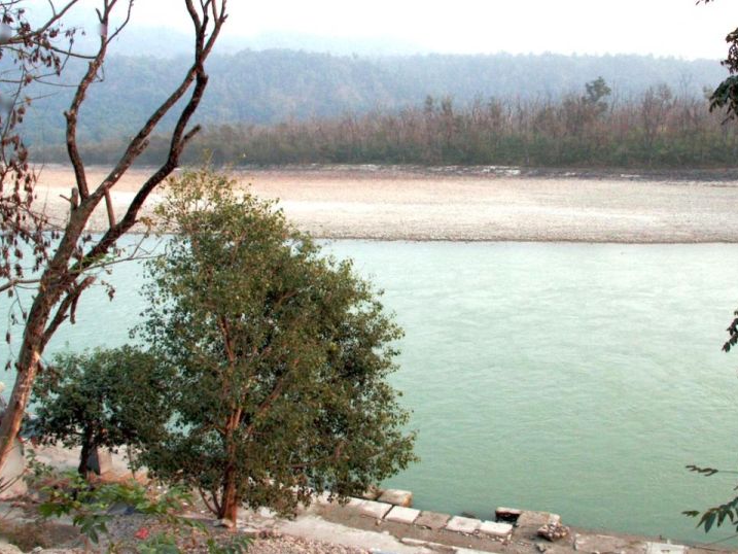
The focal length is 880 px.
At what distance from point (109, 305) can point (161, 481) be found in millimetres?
9905

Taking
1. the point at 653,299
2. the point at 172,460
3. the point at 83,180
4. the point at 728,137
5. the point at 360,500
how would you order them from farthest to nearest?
the point at 728,137 > the point at 653,299 > the point at 360,500 > the point at 172,460 > the point at 83,180

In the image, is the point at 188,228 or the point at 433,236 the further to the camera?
the point at 433,236

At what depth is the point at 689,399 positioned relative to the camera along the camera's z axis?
10746 mm

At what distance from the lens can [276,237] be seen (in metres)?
6.72

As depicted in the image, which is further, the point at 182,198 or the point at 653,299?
the point at 653,299

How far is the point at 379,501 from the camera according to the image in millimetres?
7755

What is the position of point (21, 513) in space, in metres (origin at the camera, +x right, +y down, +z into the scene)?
(-2.49, 1.69, 6.42)

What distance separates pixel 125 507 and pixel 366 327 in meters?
2.27

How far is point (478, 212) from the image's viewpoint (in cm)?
2452

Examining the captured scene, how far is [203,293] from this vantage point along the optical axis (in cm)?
625

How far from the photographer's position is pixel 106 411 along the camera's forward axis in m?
6.95

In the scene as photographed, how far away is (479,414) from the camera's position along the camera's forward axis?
34.3 ft

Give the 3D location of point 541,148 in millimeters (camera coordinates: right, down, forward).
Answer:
(7130, -5286, 36245)

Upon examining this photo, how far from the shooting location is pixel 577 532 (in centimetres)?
732

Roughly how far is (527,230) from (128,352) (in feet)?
53.8

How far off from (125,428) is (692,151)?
30.0 meters

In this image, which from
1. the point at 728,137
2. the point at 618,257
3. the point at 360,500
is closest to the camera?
the point at 360,500

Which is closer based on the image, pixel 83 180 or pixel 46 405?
pixel 83 180

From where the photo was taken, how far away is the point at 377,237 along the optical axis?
21.9 meters

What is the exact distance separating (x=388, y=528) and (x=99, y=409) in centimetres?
242

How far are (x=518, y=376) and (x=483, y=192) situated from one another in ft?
57.9

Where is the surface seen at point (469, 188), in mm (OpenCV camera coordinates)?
(3389, -2957, 29604)
